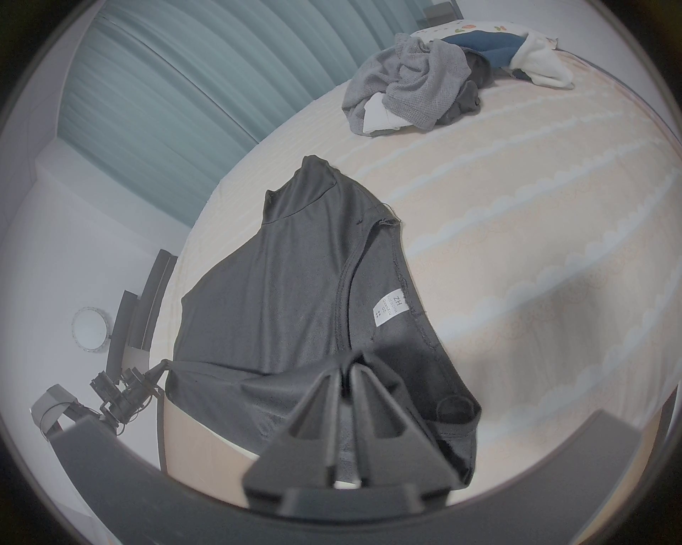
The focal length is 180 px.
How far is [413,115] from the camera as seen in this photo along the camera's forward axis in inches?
7.65

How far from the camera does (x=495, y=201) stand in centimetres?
13.1

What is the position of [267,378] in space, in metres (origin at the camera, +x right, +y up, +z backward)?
(-0.075, -0.109, -0.168)

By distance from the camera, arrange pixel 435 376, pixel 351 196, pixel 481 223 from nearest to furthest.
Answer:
pixel 435 376 < pixel 481 223 < pixel 351 196

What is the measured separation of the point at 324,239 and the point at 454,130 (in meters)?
0.237

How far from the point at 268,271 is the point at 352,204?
149mm

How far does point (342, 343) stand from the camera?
0.503 ft

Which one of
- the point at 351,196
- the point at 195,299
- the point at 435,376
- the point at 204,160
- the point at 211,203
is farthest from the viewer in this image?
the point at 204,160

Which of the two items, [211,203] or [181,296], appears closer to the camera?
[181,296]

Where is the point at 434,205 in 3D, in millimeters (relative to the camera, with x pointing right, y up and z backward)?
(94, 66, -165)

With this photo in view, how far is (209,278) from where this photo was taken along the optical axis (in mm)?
399

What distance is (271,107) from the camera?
1.047m

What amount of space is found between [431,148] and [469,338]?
229mm

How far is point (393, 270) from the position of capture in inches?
6.28

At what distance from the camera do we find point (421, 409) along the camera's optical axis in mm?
96

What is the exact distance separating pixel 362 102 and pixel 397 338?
398mm

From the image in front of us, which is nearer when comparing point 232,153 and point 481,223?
point 481,223

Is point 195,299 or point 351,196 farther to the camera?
point 195,299

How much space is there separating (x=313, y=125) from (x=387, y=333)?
67.3 centimetres

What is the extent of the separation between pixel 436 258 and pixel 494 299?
0.057m

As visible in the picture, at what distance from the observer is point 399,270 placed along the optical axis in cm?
15.6

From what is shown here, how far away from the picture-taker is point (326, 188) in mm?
264

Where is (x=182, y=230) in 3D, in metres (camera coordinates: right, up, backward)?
(-2.108, 0.557, -1.954)
